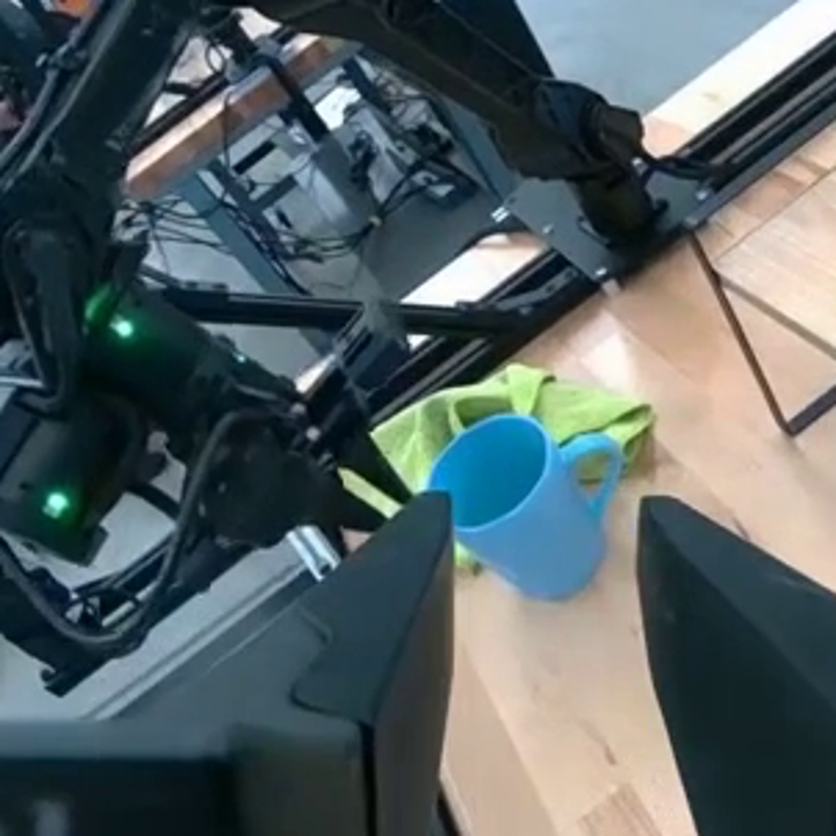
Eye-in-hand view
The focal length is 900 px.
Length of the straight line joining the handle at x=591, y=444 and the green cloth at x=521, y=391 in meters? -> Around 0.085 m.
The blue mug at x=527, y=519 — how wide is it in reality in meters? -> Maybe 0.116 m.
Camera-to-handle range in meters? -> Somewhere near 0.609 m.
